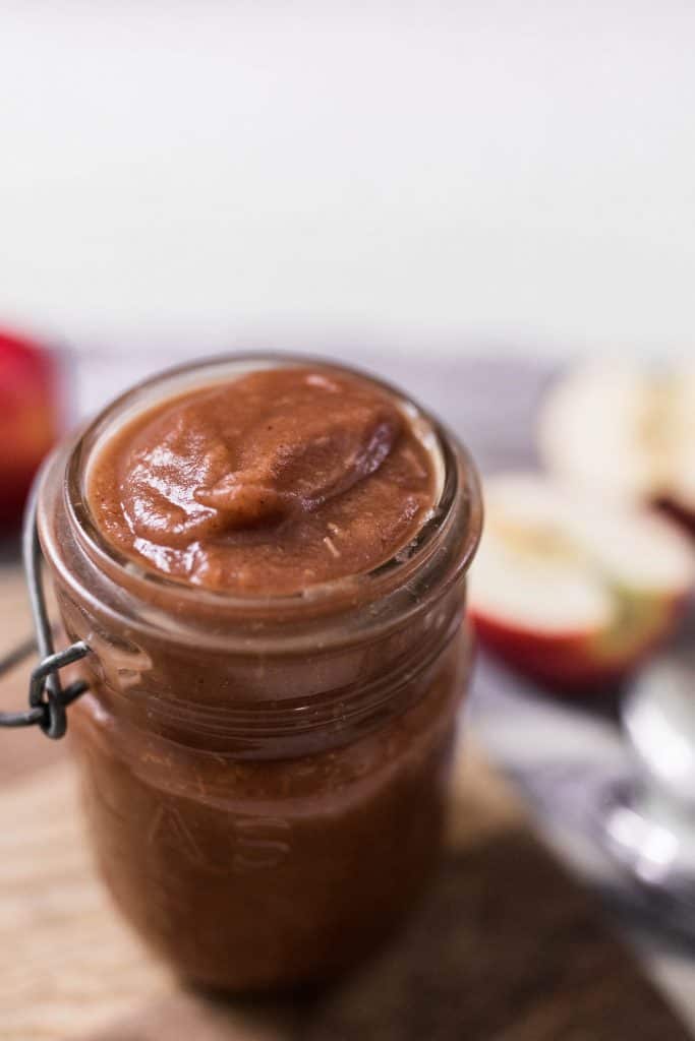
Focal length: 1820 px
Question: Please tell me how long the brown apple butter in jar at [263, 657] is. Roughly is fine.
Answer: 124 millimeters

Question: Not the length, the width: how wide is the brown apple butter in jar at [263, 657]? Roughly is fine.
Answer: 76 millimeters

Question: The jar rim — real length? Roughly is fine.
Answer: 81 millimeters

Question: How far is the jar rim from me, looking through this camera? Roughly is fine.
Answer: 332 millimeters

